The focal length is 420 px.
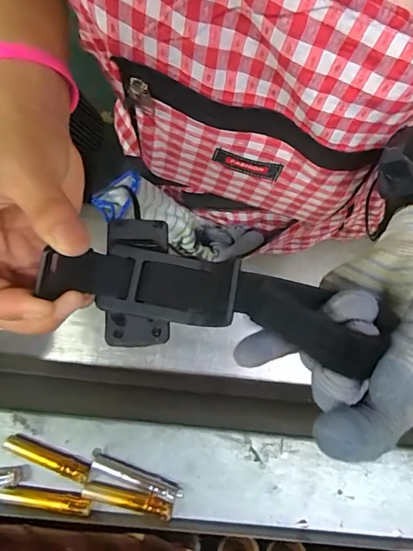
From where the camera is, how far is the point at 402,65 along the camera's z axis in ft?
0.660

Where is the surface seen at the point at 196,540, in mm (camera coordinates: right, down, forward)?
(-8, 271, 449)

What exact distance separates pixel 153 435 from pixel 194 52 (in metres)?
0.372

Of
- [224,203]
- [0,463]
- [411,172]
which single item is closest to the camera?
[411,172]

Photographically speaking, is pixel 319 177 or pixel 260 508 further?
pixel 260 508

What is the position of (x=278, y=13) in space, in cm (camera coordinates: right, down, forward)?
(3.5, -12.7, 19.3)

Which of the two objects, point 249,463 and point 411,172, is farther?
point 249,463

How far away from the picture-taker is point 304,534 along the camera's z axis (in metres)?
0.432

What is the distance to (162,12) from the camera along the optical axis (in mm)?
215

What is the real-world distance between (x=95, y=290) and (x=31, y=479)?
1.066 ft

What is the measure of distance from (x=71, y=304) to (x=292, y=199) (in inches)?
8.53

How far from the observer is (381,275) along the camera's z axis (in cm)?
22.4

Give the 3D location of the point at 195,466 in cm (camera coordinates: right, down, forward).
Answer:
(-0.9, 19.5, 44.5)

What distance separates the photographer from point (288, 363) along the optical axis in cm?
59.7

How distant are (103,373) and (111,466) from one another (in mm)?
237

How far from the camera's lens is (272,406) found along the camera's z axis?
1.692ft

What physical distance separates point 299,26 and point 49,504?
462mm

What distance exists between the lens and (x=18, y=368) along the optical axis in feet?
2.120

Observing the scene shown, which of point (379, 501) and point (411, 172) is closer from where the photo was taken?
point (411, 172)

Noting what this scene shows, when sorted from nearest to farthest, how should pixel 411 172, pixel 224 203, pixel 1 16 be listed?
pixel 411 172 → pixel 1 16 → pixel 224 203

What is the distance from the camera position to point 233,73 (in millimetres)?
244

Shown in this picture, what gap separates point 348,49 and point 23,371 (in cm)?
60.7

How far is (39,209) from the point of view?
204 millimetres
